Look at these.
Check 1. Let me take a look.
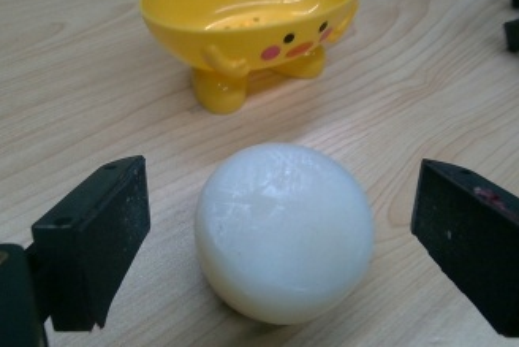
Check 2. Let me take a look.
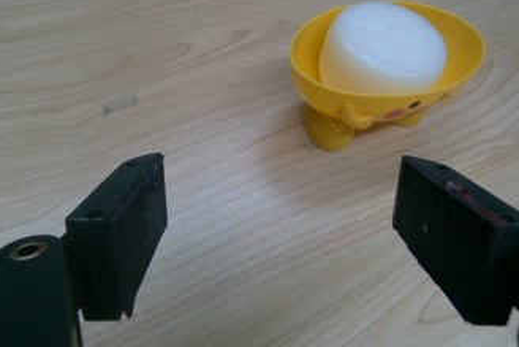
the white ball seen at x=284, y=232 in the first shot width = 6.1 cm
